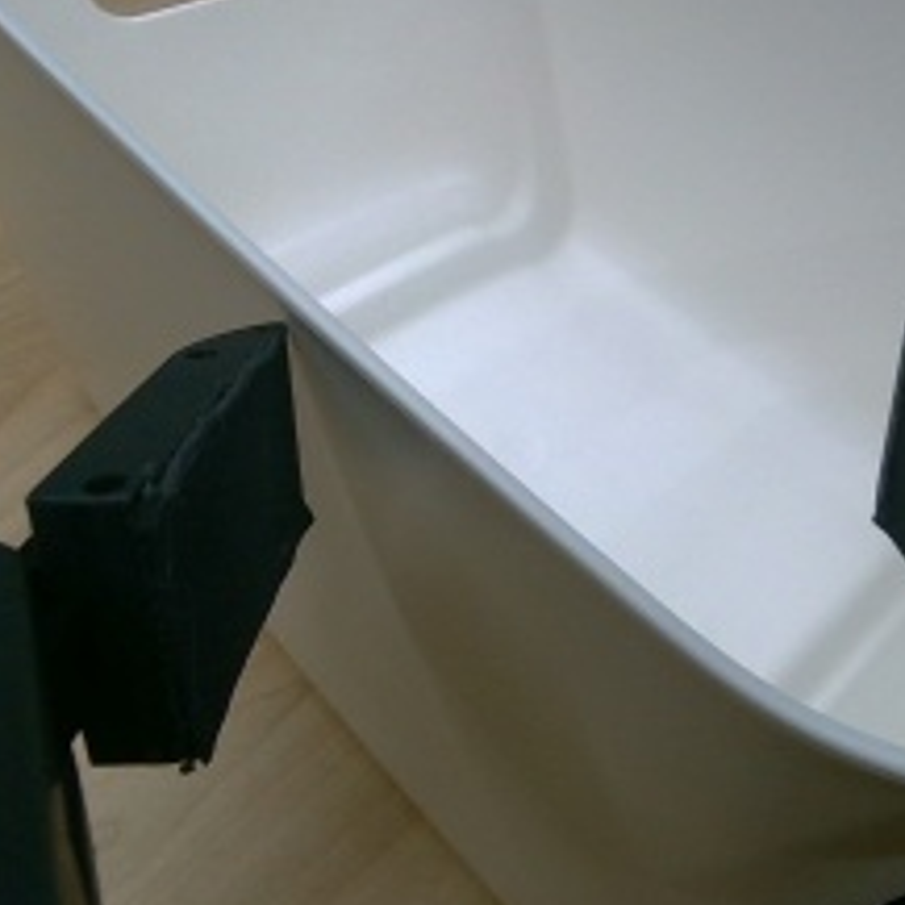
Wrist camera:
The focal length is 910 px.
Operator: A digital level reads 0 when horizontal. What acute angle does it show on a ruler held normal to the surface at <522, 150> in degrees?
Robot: 30 degrees.
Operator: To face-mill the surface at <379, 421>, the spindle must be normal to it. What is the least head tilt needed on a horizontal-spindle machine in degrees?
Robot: 2 degrees.
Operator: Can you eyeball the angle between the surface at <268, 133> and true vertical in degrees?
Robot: 19 degrees.
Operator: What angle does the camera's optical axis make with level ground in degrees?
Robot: 52 degrees.
